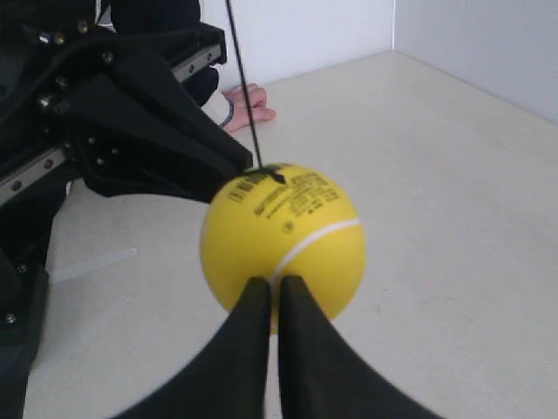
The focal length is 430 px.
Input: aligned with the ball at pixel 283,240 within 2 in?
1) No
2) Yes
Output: 2
